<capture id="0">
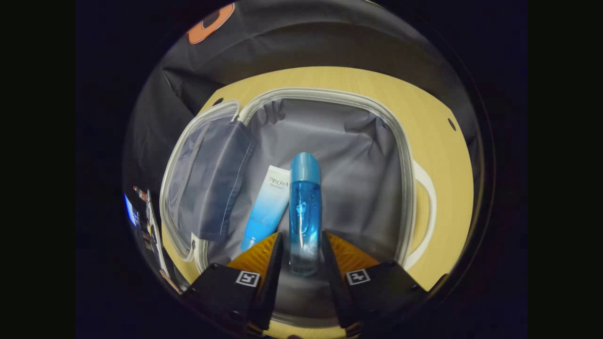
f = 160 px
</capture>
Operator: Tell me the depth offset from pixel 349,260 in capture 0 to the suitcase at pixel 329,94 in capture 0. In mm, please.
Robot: Close to 94 millimeters.
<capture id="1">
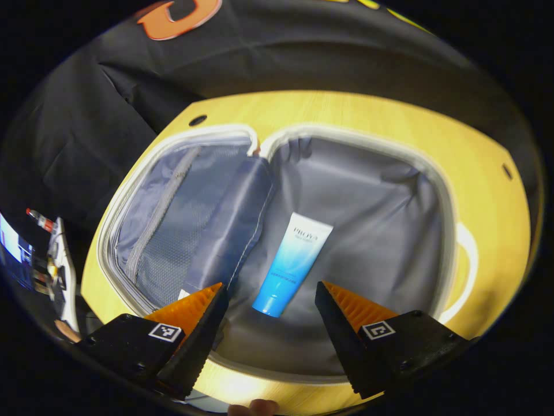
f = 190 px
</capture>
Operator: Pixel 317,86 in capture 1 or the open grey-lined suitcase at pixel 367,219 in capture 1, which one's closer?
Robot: The open grey-lined suitcase at pixel 367,219 in capture 1, by the look of it.
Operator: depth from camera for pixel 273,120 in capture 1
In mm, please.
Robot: About 353 millimeters.
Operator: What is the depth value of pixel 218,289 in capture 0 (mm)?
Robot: Looks like 52 millimeters.
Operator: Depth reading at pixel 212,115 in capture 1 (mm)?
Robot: Looks like 413 millimeters.
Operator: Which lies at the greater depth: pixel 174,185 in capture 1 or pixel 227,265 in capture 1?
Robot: Pixel 174,185 in capture 1 is more distant.
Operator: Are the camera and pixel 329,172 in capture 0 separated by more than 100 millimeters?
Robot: Yep
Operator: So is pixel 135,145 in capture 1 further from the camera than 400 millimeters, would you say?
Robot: Yep
